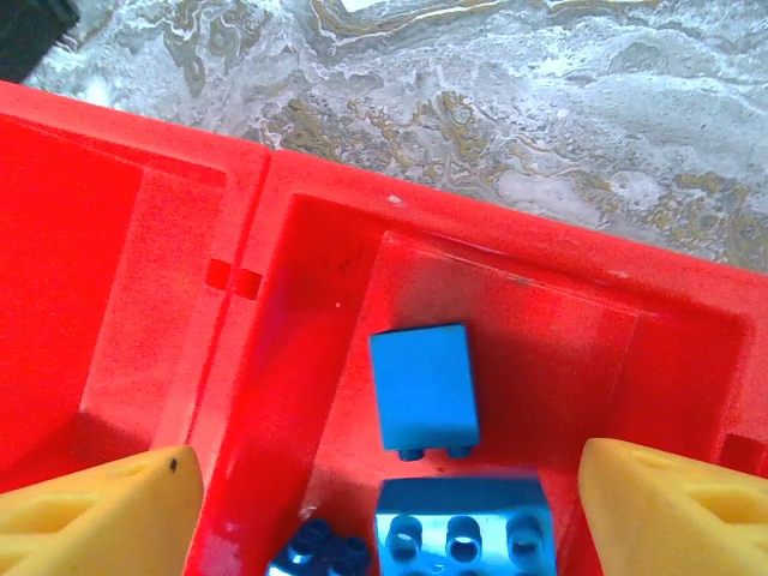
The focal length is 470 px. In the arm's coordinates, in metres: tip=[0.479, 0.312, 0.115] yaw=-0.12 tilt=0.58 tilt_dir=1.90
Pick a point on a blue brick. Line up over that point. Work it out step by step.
Blue brick: at (316, 552)
Where the gripper would land: (439, 413)
Gap right in the picture ≈ -0.048 m
Gap up in the picture ≈ -0.053 m
Picture right, in the arm's axes = (cos(yaw), sin(yaw)) = (cos(-0.12), sin(-0.12)) = (0.993, -0.120)
Picture up, in the arm's axes = (-sin(yaw), cos(yaw)) = (0.120, 0.993)
Move = gap right × picture right + gap up × picture up = -0.048 × (0.993, -0.120) + (-0.053) × (0.120, 0.993) = (-0.054, -0.047) m
Target = tip + move = (0.479, 0.312) + (-0.054, -0.047) = (0.425, 0.265) m
Distance to move = √((-0.054)² + (-0.047)²) = 0.072 m
Lined up before the move (within 0.02 m)? 0.072 ≥ 0.02, so no
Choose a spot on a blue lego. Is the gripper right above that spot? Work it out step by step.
Blue lego: at (423, 372)
Where the gripper would land: (439, 413)
Gap right in the picture ≈ -0.005 m
Gap up in the picture ≈ 0.013 m
Picture right, in the arm's axes = (cos(yaw), sin(yaw)) = (cos(-0.12), sin(-0.12)) = (0.993, -0.120)
Picture up, in the arm's axes = (-sin(yaw), cos(yaw)) = (0.120, 0.993)
Move = gap right × picture right + gap up × picture up = -0.005 × (0.993, -0.120) + 0.013 × (0.120, 0.993) = (-0.003, 0.014) m
Target = tip + move = (0.479, 0.312) + (-0.003, 0.014) = (0.476, 0.326) m
Distance to move = √((-0.003)² + 0.014²) = 0.014 m
Lined up (within 0.02 m)? 0.014 < 0.02, so yes
